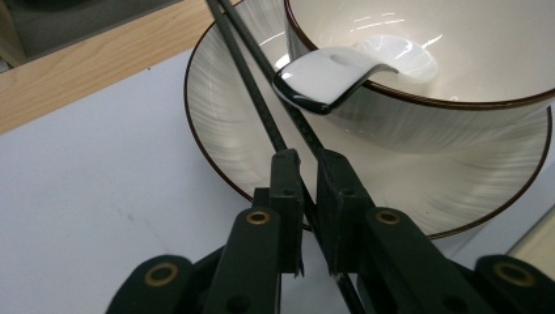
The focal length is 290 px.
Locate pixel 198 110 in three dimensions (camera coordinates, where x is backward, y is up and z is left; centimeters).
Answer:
(-14.0, 2.3, 3.9)

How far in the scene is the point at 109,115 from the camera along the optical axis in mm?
177

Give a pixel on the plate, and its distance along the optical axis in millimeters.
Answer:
(216,131), 143 millimeters

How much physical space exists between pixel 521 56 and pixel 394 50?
0.175 feet

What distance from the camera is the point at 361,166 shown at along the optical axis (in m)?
0.146

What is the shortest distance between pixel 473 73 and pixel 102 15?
4.894ft

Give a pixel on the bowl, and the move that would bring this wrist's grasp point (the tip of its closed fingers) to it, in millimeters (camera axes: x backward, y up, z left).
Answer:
(457, 123), offset (25, 18, -47)

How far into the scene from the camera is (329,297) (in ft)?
0.402

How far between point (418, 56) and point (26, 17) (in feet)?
5.520

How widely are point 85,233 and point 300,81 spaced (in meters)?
0.136

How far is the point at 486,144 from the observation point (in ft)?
0.454

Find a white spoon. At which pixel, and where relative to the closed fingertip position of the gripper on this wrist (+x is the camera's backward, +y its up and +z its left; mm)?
(334, 79), offset (44, 26, -4)

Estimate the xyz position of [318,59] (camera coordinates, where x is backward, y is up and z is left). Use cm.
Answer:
(-7.3, 2.5, -1.1)

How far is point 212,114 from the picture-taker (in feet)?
0.486

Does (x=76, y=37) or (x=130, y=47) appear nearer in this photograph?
(x=130, y=47)

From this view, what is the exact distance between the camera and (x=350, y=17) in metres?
0.145

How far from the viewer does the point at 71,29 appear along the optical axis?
46.47 inches

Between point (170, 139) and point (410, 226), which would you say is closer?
point (410, 226)

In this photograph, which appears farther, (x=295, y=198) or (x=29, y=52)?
(x=29, y=52)

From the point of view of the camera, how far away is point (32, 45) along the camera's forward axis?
114.6cm
